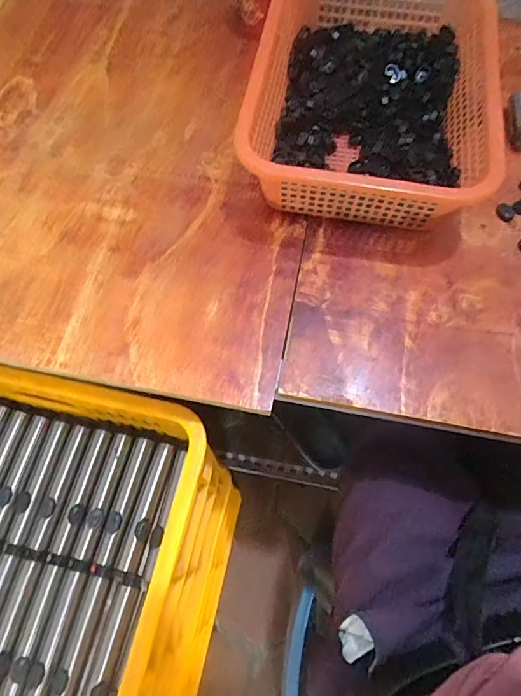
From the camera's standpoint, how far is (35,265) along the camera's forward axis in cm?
47.9

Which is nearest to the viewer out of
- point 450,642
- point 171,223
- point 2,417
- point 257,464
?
point 450,642

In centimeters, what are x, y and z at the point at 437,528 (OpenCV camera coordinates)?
(19.0, 19.2, 49.0)

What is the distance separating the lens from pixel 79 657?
1.547 ft

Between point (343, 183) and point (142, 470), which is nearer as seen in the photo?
point (343, 183)

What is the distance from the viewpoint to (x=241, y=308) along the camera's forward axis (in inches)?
18.26

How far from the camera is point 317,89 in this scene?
0.535 meters

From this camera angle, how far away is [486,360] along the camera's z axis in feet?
1.429

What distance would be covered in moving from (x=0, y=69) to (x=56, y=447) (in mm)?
492

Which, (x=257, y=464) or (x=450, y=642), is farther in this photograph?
(x=257, y=464)

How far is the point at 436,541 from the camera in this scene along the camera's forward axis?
47.7 centimetres

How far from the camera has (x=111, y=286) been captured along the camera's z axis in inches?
18.37

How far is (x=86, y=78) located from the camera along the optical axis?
58.2cm

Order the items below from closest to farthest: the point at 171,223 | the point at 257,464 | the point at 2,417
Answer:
1. the point at 171,223
2. the point at 2,417
3. the point at 257,464

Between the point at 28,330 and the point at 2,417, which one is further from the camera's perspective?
the point at 2,417

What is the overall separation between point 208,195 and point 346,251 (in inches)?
6.66

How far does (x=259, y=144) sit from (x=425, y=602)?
0.475 m

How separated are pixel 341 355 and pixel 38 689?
44.7 cm

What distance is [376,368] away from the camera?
43.8 cm

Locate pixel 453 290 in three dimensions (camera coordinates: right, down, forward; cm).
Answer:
(20.0, -6.0, 46.7)

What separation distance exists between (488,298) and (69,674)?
0.569m

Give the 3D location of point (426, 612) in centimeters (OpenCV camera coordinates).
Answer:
(15.1, 23.9, 41.6)

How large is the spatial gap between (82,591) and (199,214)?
1.410 feet
